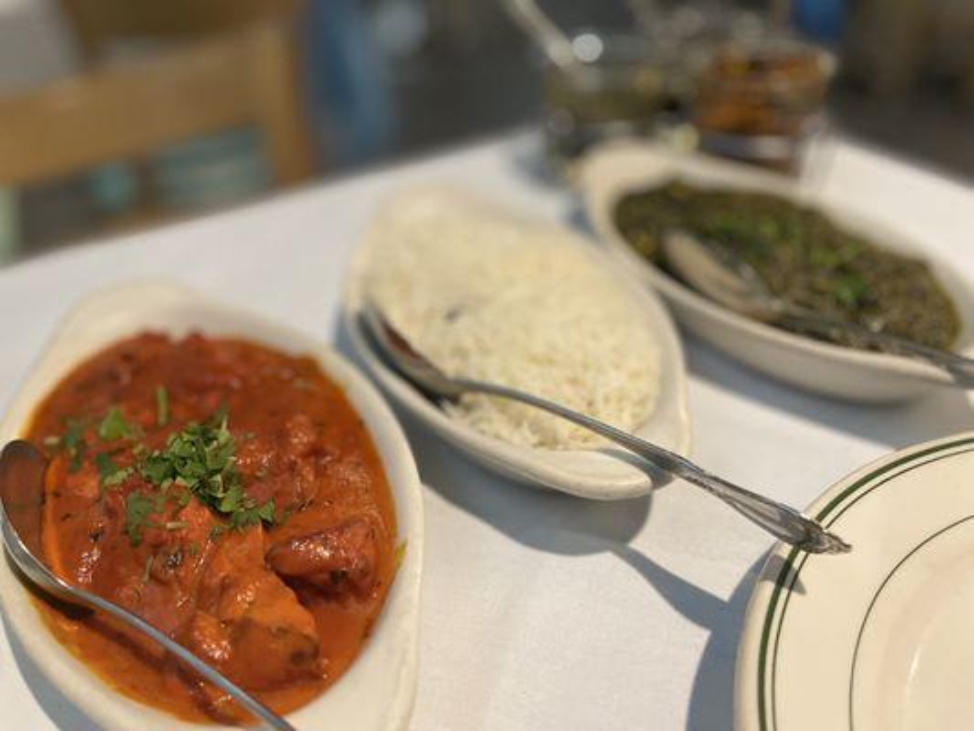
The actual distance between the serving spoon in rice at <636, 444> and the ceramic dish at <530, 459> is close to 4.1 cm.
From the chopped cilantro garnish at <207, 470> to point <786, 472> it is 23.4 cm.
Between the chopped cilantro garnish at <207, 470> and point <711, 421>, the greater distance from the camera belongs to point <711, 421>.
The straight-line distance between point <711, 421> and point <605, 286> is 7.9 cm.
In camera coordinates, the serving spoon in rice at <636, 444> has a depth of 45.0 cm.
The distance between the lens and the ceramic dish at <530, 459> is 46.4 cm.
